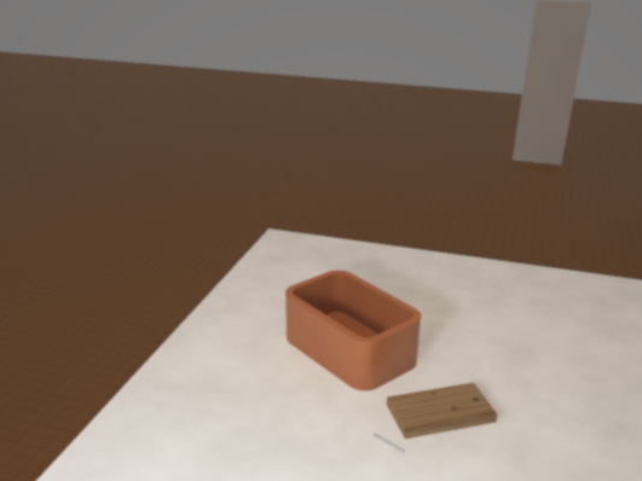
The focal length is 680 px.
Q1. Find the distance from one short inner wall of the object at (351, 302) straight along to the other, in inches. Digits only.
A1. 5.1

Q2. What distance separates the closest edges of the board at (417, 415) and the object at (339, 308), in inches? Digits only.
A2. 1.1

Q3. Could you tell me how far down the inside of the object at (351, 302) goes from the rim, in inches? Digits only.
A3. 2.1

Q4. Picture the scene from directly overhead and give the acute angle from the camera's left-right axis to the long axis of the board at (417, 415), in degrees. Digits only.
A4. 15

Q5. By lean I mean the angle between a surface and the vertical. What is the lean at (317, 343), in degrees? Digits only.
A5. 0

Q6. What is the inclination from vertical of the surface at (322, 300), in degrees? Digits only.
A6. 0

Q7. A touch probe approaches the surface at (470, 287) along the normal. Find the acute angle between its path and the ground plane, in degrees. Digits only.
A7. 90

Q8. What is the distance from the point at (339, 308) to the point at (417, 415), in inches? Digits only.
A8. 8.4

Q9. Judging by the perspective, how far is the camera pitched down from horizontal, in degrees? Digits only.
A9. 25

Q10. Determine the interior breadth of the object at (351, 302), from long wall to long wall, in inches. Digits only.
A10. 3.0

